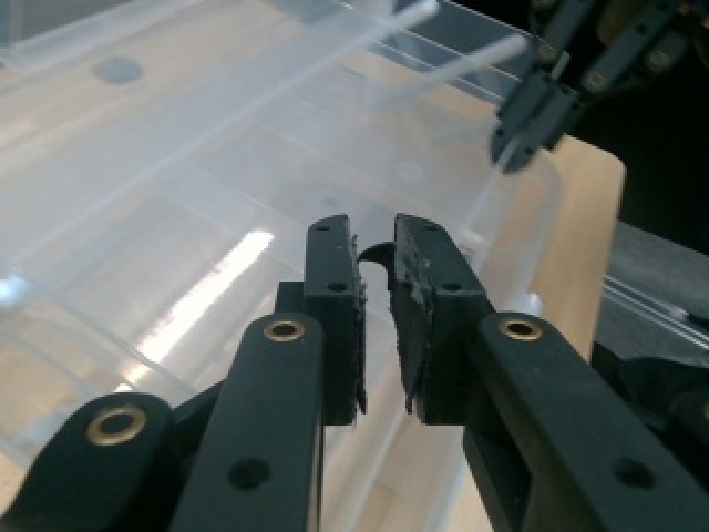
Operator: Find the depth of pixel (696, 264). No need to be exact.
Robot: 58 in
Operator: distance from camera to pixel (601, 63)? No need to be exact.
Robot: 8 in
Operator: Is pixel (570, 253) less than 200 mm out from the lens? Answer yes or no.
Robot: No
